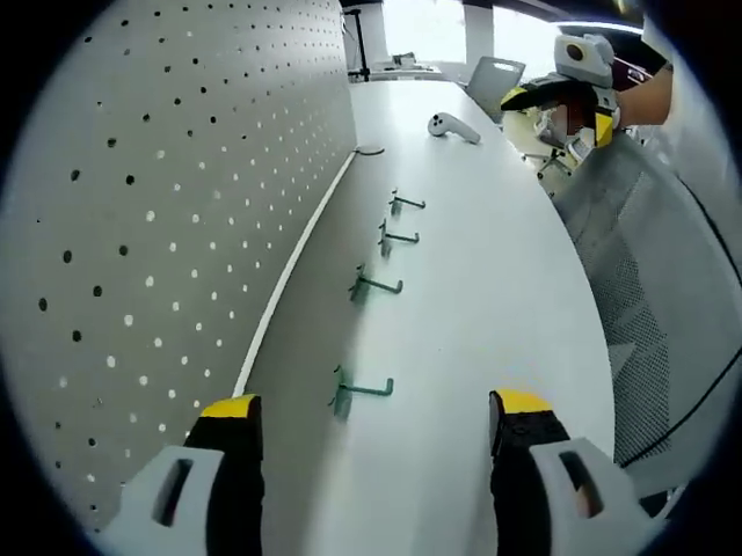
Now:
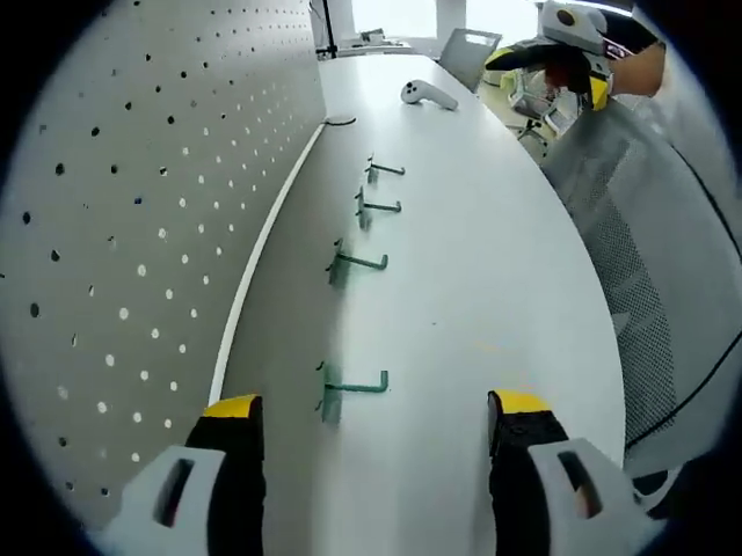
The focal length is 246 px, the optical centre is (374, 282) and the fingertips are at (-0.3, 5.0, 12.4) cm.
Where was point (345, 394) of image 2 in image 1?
[355, 395]
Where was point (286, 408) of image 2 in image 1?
[298, 406]
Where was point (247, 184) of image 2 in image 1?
[264, 203]
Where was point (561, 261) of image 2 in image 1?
[562, 289]
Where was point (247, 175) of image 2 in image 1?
[265, 194]
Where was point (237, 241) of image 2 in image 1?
[250, 259]
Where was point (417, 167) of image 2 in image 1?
[439, 198]
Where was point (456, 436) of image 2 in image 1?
[458, 442]
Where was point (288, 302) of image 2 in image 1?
[312, 315]
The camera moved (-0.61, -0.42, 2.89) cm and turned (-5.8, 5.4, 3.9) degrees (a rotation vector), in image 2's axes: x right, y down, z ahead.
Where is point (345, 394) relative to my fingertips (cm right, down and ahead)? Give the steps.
Match in image 1: (355, 395)
Lens distortion: small
Corrected for the turn = (355, 395) rotated by (5.8, -5.4, -3.9) degrees = (339, 369)
Parallax in y = 369 - 394 = -25 px
Pixels from centre = 369 - 282 = 87 px
Depth = (focal length * move down - pixels from centre * move ahead) / parallax = (246 * (-0.42) - 87 * 2.89) / (-25) = (-103.32 - 251.43) / (-25) = -354.75 / (-25) = 14.2 cm
Right of the camera ~ -1.8 cm
Down from the camera ~ 7.0 cm
From the fingertips = (right, down, depth) - fingertips = (-1.8, 7.0, 14.2) - (-0.3, 5.0, 12.4) = (-1.5, 2.0, 1.8) cm
If I closed now, would that point be between the fingertips? no
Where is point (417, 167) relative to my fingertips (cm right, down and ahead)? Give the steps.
Match in image 1: (439, 198)
Lens distortion: small
Corrected for the turn = (439, 198) rotated by (5.8, -5.4, -3.9) degrees = (410, 167)
Parallax in x = 410 - 417 = -7 px, too small to triangulate
Estimated depth ~ 27.9 cm
Right of the camera ~ 5.4 cm
Down from the camera ~ -14.4 cm
From the fingertips = (right, down, depth) - fingertips = (5.4, -14.4, 27.9) - (-0.3, 5.0, 12.4) = (5.7, -19.4, 15.5) cm
If I closed now, would that point be between the fingertips? no
